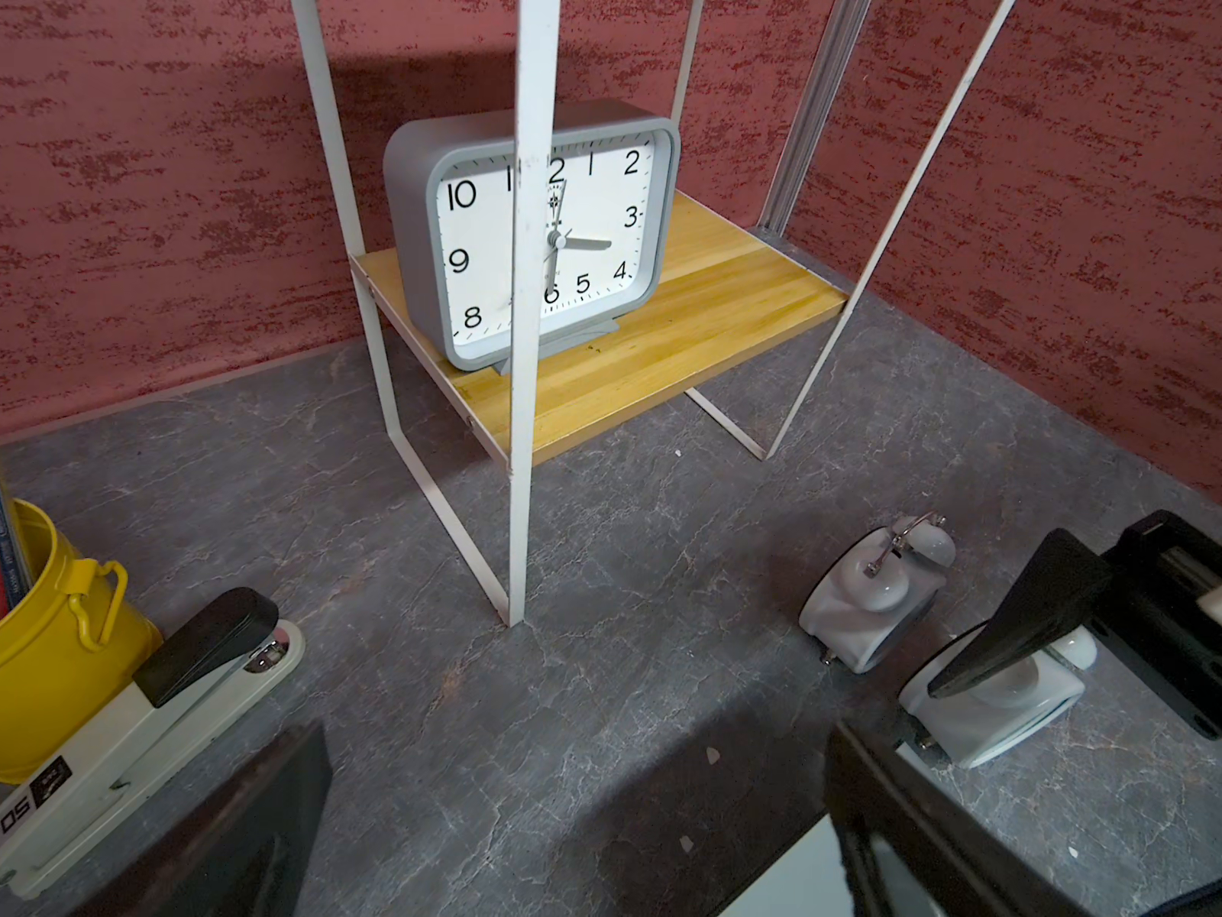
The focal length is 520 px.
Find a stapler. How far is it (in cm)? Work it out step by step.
Position in the image: (222, 660)
Endpoints: (101, 709), (165, 781)
Size in the image = √((165 - 101)² + (781 - 709)²) = 96 px
Actual size ≈ 5.2 cm
Depth = focal length × actual size / size in the image = 520 × 5.2 / 96 = 28.2 cm
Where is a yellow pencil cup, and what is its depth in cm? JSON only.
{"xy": [4, 698], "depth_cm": 22.9}
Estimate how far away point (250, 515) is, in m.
0.39
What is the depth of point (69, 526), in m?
0.37
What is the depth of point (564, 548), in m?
0.40
